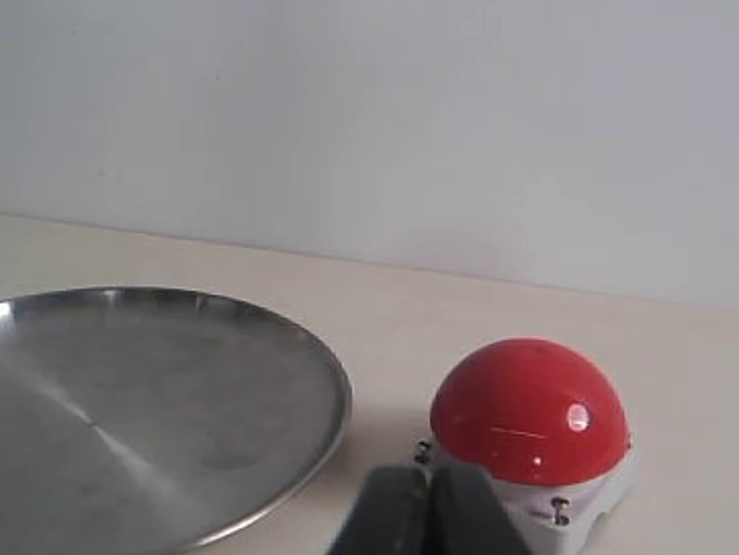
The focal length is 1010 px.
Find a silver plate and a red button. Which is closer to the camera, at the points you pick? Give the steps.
Silver plate: at (66, 424), depth ≈ 50.7 cm
Red button: at (529, 410), depth ≈ 43.3 cm
Comparison: 43.3 < 50.7
Answer: red button
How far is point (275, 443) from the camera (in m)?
0.499
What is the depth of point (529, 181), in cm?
68.6
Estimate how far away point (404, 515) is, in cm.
10.1
